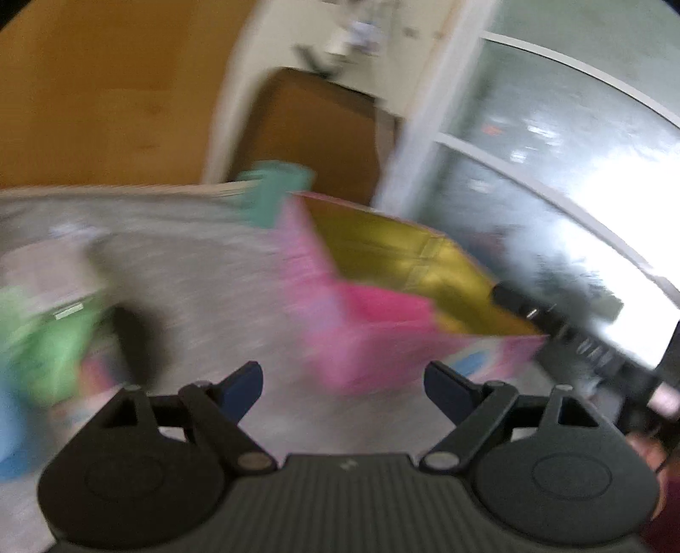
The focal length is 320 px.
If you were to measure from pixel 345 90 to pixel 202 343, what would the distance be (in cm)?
45.7

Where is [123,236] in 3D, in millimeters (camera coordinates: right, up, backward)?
(-281, 69, -322)

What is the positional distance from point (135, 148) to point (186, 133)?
76mm

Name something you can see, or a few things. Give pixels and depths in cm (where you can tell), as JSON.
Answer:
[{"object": "teal cup", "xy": [275, 198], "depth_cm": 45.3}, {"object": "frosted glass door", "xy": [574, 191]}, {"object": "pink tin box", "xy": [341, 340], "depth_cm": 24.6}]

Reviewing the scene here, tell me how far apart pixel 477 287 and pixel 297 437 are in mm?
391

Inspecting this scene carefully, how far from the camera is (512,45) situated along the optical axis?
433mm

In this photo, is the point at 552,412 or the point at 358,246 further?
the point at 358,246

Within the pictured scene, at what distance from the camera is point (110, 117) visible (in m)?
0.267

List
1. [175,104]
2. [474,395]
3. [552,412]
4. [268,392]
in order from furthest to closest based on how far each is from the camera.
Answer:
[175,104] → [268,392] → [474,395] → [552,412]

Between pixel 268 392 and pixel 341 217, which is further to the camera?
pixel 341 217

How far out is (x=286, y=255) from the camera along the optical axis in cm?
39.7

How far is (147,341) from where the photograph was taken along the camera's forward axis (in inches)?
8.19

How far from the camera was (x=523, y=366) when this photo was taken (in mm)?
370

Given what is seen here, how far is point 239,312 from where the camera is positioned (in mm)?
295

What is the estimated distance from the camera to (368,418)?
0.246 metres

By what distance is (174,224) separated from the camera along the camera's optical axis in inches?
15.28

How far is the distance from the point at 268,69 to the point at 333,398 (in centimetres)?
44.0

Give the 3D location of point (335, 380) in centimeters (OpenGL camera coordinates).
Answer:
(-1.0, -7.3, -25.5)
